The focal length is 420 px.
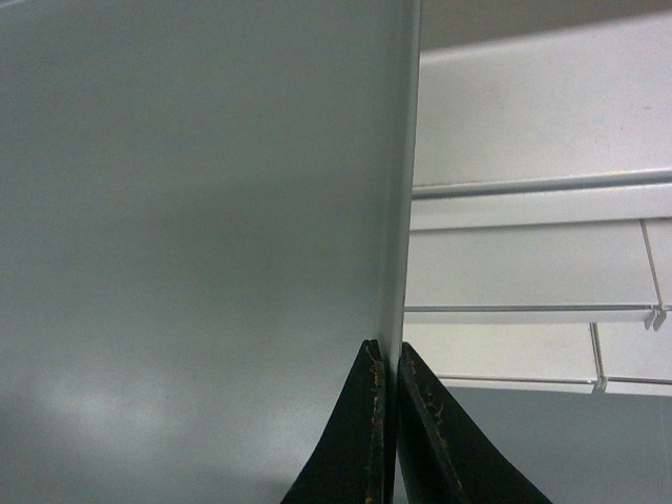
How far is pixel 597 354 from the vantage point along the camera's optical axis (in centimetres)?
70.2

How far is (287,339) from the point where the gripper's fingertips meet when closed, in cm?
2.9

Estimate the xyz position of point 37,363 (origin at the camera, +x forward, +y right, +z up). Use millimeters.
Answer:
(139, -102, -35)

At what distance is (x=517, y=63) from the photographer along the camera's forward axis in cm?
32.5

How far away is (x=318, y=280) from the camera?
117 mm

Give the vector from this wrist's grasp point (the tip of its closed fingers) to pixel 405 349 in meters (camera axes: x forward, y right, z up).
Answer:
(-0.010, 0.004, 0.004)

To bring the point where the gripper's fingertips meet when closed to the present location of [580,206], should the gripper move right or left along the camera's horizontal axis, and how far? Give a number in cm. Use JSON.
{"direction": "right", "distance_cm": 14.4}

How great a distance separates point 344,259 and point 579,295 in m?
0.494

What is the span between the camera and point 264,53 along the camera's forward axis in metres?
0.146

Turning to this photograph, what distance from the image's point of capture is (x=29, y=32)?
0.197 metres

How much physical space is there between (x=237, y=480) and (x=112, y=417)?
45 mm

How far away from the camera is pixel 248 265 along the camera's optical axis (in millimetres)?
125

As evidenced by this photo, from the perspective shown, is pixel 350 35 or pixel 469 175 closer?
pixel 350 35

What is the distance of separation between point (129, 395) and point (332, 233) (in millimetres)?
77

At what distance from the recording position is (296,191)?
12.7 cm

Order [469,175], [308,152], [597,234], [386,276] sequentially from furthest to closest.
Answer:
[597,234], [469,175], [308,152], [386,276]

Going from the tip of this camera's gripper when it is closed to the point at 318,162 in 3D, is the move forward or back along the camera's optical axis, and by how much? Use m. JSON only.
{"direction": "forward", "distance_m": 0.027}

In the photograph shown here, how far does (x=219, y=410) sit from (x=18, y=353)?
0.277 feet

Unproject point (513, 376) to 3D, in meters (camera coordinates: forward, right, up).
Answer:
(0.729, 0.291, -0.202)

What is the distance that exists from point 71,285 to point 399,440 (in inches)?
4.77

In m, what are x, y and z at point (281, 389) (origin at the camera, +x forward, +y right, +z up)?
(0.112, -0.017, -0.034)

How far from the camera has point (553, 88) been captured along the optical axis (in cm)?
30.7

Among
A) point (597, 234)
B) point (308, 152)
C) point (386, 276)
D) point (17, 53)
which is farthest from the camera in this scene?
point (597, 234)

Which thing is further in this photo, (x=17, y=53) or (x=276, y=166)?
(x=17, y=53)

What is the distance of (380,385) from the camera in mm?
81

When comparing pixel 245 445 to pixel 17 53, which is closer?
pixel 245 445

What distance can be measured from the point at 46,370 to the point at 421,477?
0.416 feet
